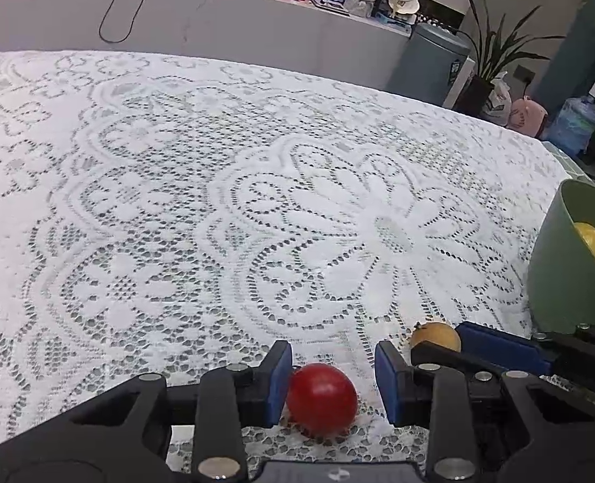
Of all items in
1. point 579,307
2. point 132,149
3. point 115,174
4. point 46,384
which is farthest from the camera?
point 132,149

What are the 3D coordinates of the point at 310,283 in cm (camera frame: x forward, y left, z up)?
(22.5, -0.7, -2.3)

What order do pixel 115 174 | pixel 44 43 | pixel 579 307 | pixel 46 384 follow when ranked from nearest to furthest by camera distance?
pixel 46 384
pixel 579 307
pixel 115 174
pixel 44 43

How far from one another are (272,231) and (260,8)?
4.776 ft

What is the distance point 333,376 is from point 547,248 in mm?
175

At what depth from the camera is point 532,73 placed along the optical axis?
205.7 cm

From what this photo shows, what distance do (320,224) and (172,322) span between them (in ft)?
0.399

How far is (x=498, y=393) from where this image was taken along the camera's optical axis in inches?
3.43

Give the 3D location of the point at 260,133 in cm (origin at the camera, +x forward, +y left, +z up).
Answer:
(33.1, 3.3, 9.1)

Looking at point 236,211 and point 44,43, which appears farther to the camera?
point 44,43

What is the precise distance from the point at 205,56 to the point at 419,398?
1634 millimetres

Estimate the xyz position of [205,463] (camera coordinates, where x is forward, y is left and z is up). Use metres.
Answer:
(0.062, 0.017, -0.039)

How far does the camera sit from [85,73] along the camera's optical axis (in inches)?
13.34

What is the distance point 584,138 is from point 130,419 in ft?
8.928

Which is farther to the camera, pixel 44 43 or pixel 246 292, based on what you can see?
pixel 44 43

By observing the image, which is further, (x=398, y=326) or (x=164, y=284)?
(x=398, y=326)

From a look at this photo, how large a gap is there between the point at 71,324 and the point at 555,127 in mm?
2700

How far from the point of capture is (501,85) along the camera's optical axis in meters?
1.889

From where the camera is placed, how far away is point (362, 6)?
5.107 ft

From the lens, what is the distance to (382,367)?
0.410 ft

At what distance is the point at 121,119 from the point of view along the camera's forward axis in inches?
11.59

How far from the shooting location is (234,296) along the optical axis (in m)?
0.204

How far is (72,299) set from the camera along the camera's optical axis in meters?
0.173
